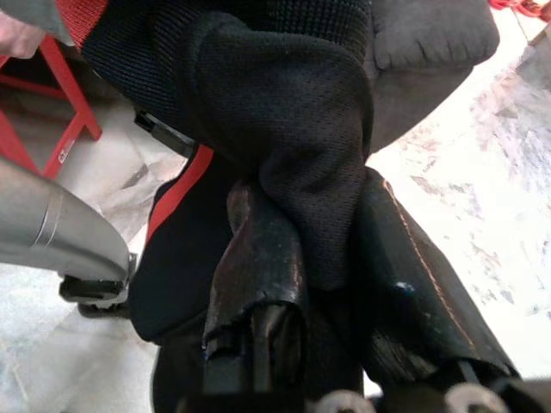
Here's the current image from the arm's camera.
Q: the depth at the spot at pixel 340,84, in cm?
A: 6.2 cm
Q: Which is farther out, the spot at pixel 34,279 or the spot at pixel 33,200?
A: The spot at pixel 34,279
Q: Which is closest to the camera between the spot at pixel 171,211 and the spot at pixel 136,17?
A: The spot at pixel 136,17
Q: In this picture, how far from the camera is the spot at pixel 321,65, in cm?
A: 6.1 cm
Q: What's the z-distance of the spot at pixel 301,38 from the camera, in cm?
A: 6.0 cm
